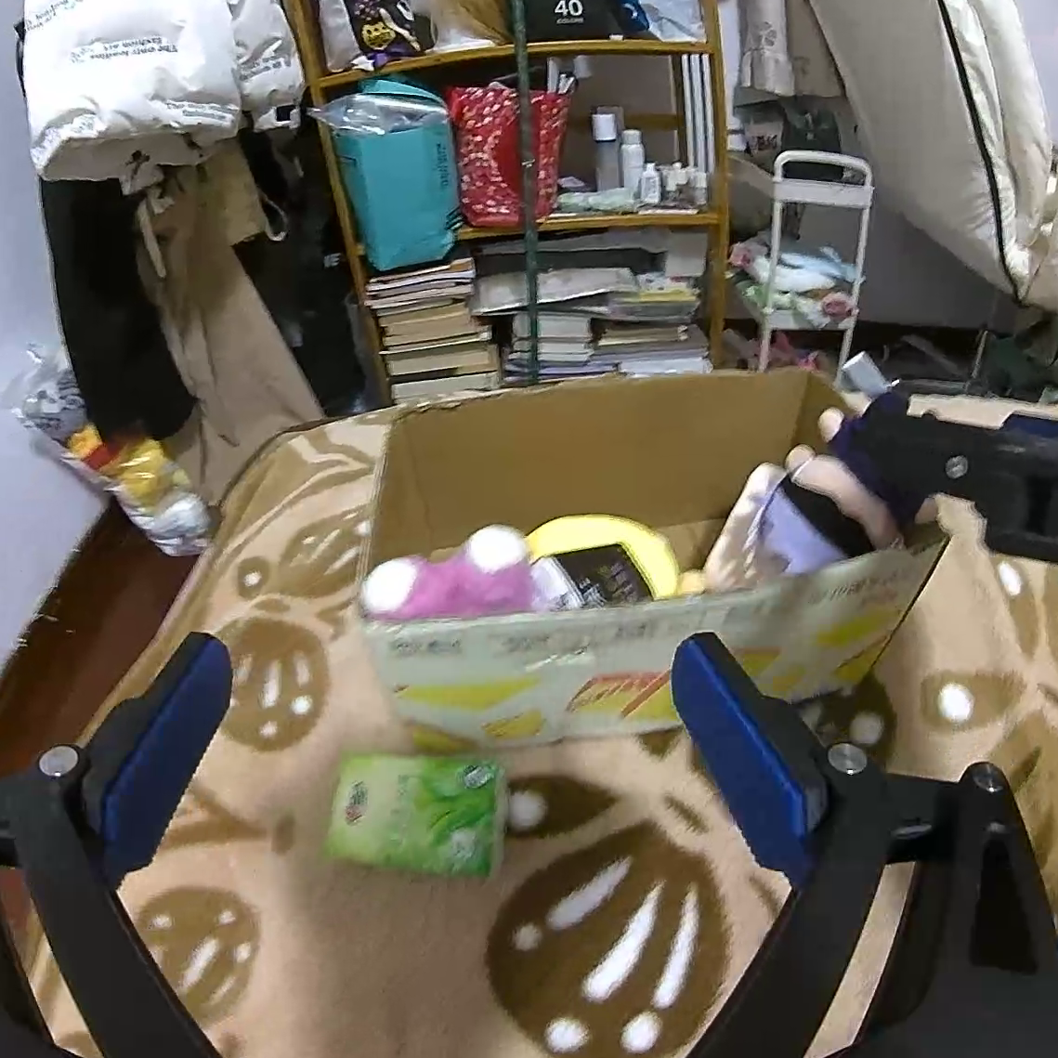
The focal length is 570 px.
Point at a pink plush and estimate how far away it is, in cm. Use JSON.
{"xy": [484, 580], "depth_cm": 19.3}
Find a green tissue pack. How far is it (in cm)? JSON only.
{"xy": [422, 815], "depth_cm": 21.0}
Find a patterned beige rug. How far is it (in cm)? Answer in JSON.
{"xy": [618, 923], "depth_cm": 18.2}
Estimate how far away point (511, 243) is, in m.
0.977
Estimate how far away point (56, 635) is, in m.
0.899
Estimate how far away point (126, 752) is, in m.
0.067
